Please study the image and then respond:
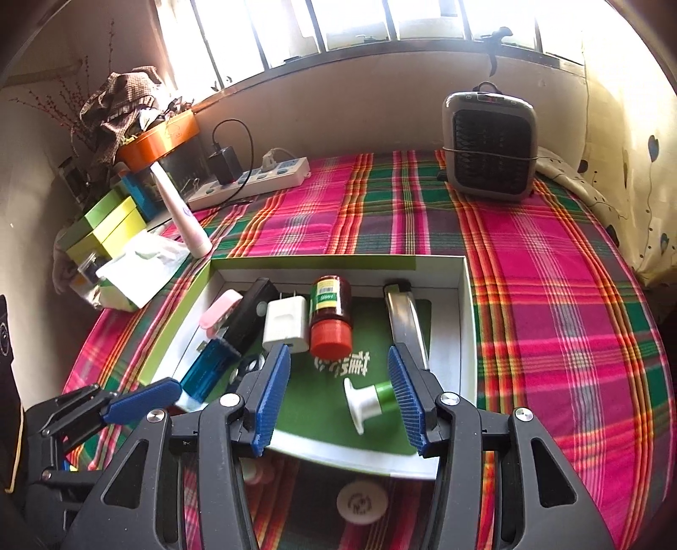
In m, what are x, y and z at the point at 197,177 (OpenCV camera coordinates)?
(-0.384, -0.293, 0.601)

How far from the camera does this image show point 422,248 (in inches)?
9.57

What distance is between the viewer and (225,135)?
21.35 inches

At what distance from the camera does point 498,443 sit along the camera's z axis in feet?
0.20

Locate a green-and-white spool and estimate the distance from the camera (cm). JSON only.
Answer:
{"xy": [368, 400], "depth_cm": 13.1}

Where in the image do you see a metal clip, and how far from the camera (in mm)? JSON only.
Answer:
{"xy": [402, 313], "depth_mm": 182}

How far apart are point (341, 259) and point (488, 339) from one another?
0.13 metres

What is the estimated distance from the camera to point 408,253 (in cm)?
24.3

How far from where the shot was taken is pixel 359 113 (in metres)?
0.43

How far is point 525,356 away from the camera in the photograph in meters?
0.14

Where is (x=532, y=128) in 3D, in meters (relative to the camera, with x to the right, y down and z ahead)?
(0.213, -0.170, 0.186)

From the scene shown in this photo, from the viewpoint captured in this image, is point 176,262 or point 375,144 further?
point 375,144

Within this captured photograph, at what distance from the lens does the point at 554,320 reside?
15.4 cm

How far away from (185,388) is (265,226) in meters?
0.23

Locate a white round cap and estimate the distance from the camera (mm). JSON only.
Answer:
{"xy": [362, 501], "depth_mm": 100}

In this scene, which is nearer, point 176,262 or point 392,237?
point 392,237

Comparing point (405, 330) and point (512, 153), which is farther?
point (512, 153)

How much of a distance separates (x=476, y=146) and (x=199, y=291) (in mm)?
341

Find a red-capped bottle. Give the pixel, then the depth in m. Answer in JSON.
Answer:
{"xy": [330, 315], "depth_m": 0.173}

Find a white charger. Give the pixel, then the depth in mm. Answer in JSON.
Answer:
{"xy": [286, 324], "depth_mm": 188}

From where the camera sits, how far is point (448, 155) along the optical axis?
0.882 feet

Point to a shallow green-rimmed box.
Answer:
(466, 305)

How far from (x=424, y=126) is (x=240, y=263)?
412 mm
